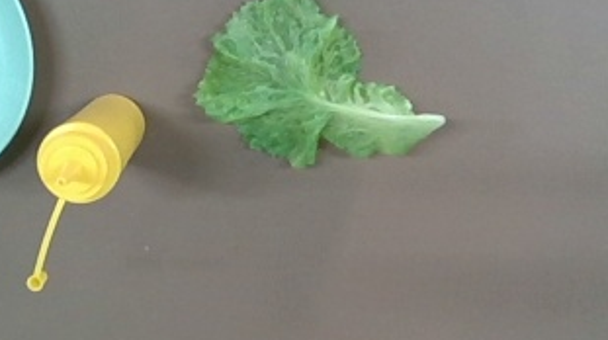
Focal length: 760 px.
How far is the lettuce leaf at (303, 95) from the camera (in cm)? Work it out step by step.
Actual size: about 14.0 cm
Endpoints: (227, 24), (368, 157)
Apparent size = sqrt((368 - 227)^2 + (157 - 24)^2) = 194 px
Depth = focal length * actual size / apparent size = 760 * 14.0 / 194 = 54.8 cm
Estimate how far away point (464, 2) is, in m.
0.545
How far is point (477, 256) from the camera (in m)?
0.591
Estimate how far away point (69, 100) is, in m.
0.568
